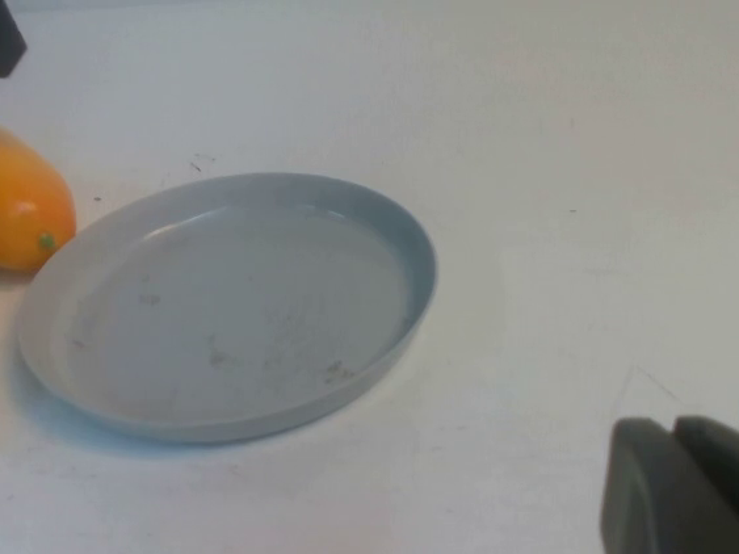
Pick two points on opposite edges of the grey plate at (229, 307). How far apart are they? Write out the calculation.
Actual size ≈ 19.2 cm
Opposite edges: (26, 359), (433, 257)
Apparent size = √((433 - 26)² + (359 - 257)²) = 420 px
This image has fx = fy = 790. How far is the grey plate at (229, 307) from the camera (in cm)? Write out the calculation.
Depth = focal length · actual size / apparent size = 790 · 19.2 / 420 = 36.1 cm
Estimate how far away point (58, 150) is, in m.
0.538
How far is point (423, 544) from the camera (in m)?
0.284
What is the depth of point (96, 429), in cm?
34.0
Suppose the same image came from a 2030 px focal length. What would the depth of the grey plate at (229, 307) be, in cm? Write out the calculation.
Depth = focal length · actual size / apparent size = 2030 · 19.2 / 420 = 92.8 cm
